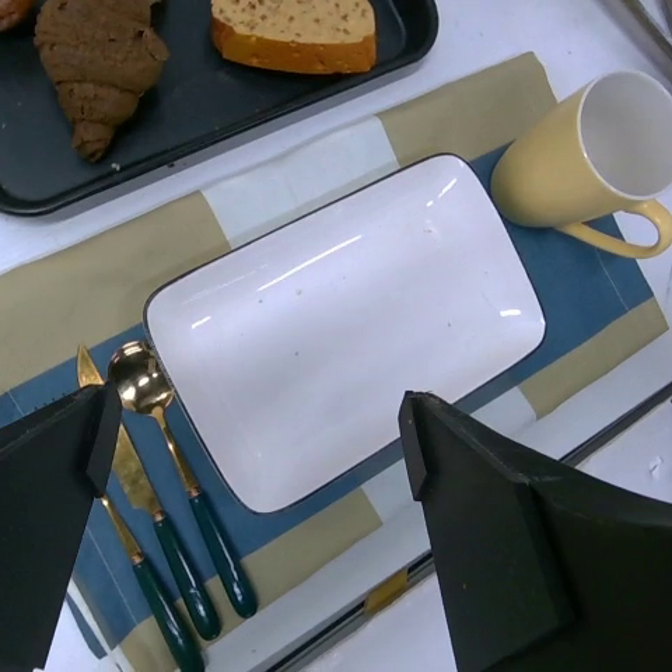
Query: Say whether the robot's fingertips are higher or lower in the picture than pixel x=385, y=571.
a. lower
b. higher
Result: b.
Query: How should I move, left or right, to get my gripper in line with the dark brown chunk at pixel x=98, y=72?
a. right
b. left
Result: b.
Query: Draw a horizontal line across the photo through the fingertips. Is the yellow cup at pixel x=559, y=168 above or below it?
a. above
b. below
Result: a.
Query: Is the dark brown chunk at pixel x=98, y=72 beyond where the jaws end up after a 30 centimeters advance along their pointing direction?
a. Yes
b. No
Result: b.
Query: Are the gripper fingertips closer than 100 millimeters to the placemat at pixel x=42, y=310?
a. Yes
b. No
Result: b.
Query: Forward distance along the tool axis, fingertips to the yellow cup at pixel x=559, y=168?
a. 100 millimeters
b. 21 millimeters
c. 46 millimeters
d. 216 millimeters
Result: d.
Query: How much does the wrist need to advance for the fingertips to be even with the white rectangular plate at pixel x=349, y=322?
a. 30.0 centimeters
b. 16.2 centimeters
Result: b.
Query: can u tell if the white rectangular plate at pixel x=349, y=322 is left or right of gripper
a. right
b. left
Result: a.
